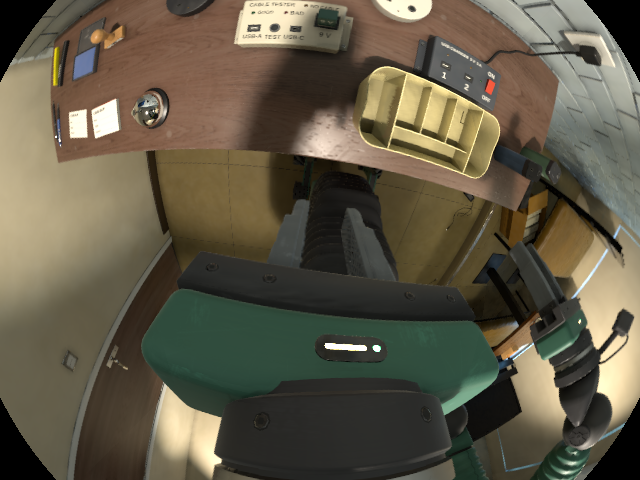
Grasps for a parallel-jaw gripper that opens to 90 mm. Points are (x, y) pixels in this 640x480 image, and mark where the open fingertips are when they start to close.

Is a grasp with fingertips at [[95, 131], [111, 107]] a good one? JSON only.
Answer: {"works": false, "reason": "finger_hits_object"}

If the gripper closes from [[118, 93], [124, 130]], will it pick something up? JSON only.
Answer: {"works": false, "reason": "slips"}

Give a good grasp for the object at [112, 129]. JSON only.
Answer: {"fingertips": [[105, 99], [108, 136]]}

